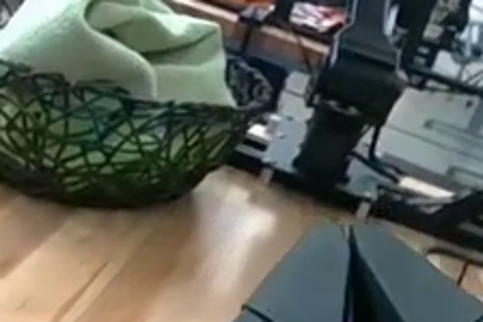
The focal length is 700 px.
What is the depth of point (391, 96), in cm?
71.9
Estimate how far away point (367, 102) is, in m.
0.721
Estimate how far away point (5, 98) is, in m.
0.495
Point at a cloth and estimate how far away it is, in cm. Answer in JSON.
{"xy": [95, 31], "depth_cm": 51.8}
